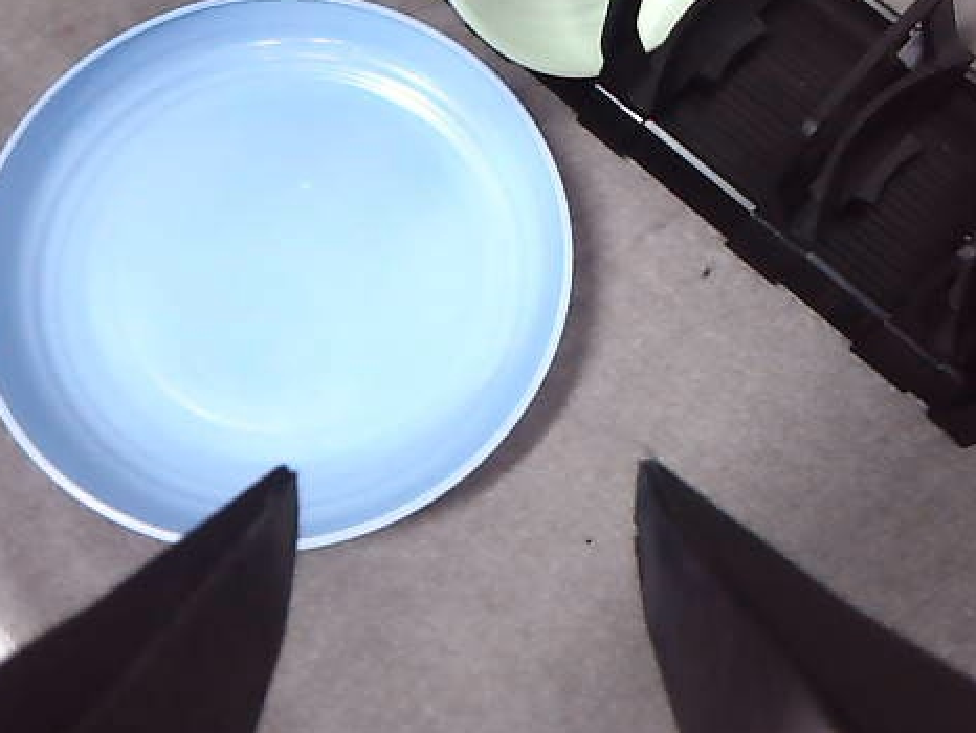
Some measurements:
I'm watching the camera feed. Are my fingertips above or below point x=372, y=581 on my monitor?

Above.

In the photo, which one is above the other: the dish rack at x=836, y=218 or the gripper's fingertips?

The dish rack at x=836, y=218.

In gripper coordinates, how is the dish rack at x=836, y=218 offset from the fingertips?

Right: 13.4 cm / down: 3.5 cm / forward: 22.2 cm.

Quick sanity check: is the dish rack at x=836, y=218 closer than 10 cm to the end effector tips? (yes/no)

No.

